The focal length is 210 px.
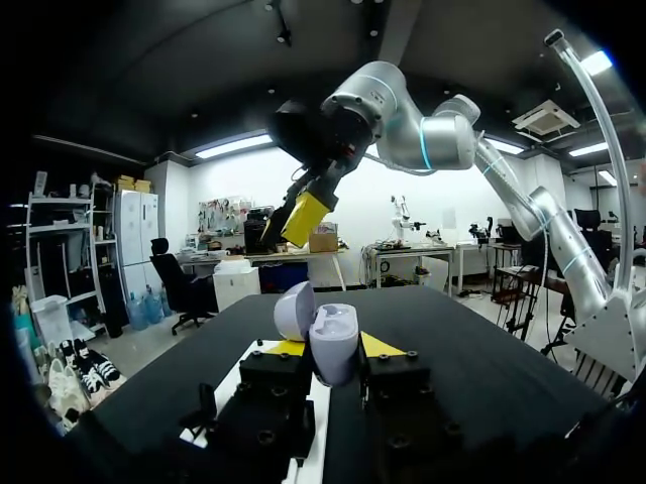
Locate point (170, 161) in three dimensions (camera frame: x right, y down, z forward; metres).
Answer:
(-2.923, -1.610, 2.592)

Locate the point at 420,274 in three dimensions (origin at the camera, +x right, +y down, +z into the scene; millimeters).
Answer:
(1213, 305, 2960)

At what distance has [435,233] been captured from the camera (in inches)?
97.20

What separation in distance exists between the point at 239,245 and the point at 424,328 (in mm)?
3240

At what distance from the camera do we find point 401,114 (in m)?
0.278

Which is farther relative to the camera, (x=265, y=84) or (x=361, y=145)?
(x=265, y=84)

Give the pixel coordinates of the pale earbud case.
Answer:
[332,340]

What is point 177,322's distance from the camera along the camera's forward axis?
6.935 feet

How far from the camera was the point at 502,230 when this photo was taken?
2160mm

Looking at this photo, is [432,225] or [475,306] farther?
[432,225]

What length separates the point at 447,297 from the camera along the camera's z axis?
0.574 meters

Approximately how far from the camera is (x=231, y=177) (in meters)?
3.156

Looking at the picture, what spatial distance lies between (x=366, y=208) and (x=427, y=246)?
1145 mm

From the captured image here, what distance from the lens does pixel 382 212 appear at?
10.193 feet

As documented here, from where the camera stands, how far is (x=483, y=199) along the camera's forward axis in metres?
3.006

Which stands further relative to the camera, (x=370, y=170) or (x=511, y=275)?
(x=370, y=170)

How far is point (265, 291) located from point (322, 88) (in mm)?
3058

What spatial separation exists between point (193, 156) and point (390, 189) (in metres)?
3.565
